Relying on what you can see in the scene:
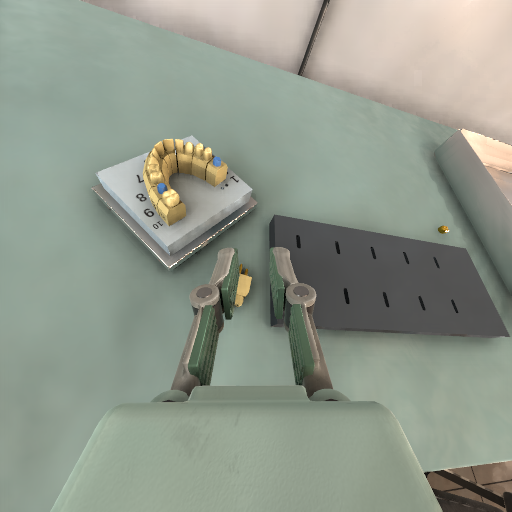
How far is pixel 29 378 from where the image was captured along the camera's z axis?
0.127m

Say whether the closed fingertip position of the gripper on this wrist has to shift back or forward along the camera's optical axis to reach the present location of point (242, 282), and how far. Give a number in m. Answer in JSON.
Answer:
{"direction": "forward", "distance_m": 0.042}

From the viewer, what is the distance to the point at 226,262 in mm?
125

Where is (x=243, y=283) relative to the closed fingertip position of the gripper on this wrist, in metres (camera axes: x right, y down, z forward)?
(-0.010, 0.012, 0.042)

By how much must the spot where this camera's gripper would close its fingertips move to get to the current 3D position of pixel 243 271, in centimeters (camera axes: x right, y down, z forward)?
(-1.1, 0.3, 5.9)

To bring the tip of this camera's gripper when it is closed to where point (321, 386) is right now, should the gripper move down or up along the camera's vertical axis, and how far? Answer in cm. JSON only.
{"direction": "down", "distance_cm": 3.4}

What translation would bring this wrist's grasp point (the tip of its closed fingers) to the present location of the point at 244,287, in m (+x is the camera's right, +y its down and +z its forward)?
(-0.009, 0.016, 0.041)

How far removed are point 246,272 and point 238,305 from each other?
0.032 m

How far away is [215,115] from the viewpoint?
0.286 meters

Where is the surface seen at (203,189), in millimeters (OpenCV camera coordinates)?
(-49, -62, 187)

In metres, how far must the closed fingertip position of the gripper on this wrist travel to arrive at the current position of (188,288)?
0.071

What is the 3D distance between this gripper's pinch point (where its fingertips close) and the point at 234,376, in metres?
0.084

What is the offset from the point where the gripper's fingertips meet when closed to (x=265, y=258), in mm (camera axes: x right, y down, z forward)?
(11, -10, 71)

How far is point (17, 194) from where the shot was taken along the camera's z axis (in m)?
0.173

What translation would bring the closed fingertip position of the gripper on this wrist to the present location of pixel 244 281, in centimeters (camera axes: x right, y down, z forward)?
(-0.9, 1.1, 4.3)

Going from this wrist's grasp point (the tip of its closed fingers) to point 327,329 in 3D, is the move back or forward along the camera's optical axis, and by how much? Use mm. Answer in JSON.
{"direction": "forward", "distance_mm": 54}

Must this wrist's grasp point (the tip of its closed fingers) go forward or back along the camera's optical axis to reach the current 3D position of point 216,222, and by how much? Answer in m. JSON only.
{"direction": "forward", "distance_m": 0.057}

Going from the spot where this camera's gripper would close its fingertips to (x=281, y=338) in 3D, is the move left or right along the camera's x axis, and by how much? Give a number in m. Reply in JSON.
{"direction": "right", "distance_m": 0.024}
